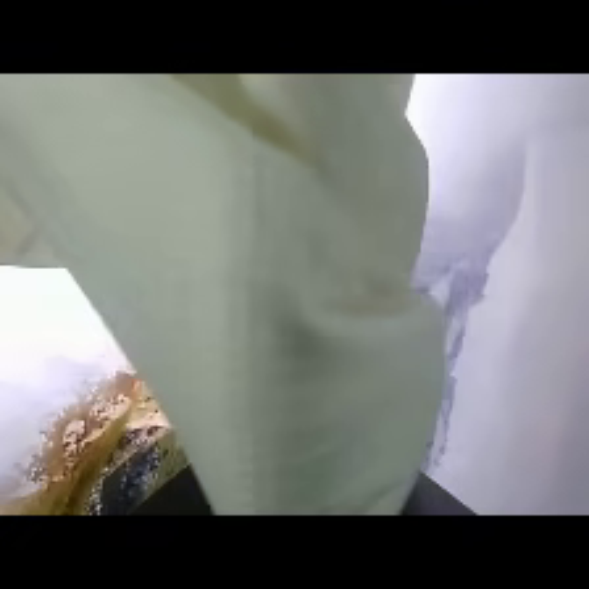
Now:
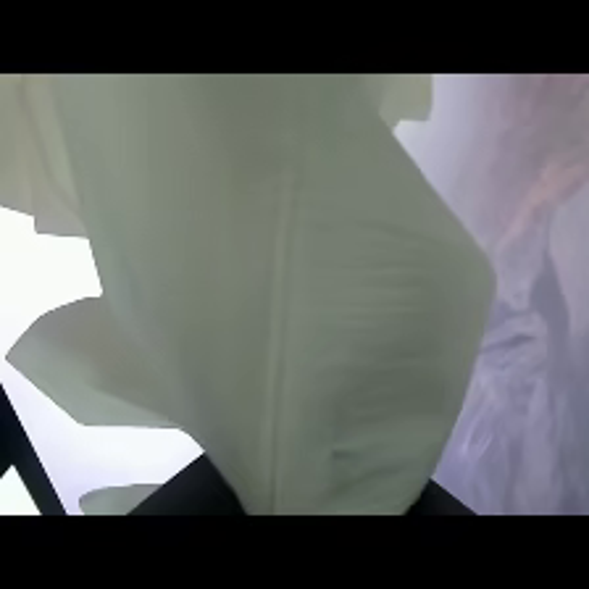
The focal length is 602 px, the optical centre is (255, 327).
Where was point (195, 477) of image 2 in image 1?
on the gripper
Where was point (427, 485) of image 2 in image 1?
on the gripper
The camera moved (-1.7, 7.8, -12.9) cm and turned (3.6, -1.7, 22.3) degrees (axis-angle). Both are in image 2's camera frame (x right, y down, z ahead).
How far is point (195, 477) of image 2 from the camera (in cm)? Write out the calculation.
Same point in image 1: it moves with the camera, so can't triangulate
Depth ≈ 11.4 cm
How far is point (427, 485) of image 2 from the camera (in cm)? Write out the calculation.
Same point in image 1: it moves with the camera, so can't triangulate
Depth ≈ 11.4 cm
